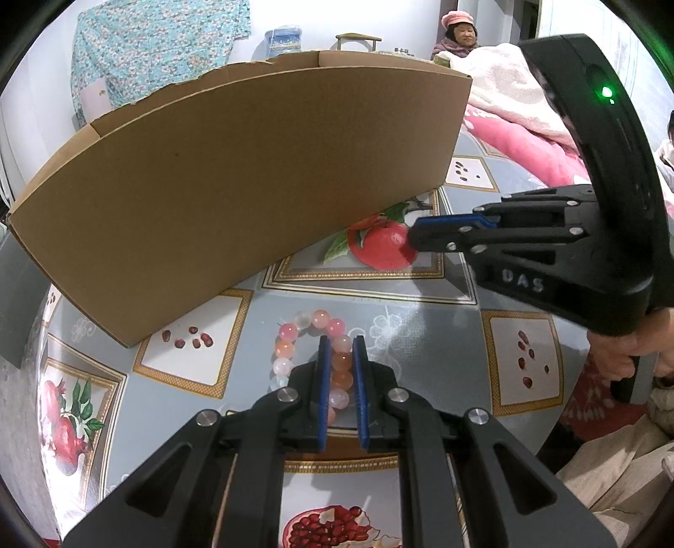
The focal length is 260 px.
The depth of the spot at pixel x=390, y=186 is 17.4 cm.
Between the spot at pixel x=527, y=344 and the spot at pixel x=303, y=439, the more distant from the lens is the spot at pixel x=527, y=344.
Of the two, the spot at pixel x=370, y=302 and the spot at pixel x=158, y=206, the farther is the spot at pixel x=370, y=302.
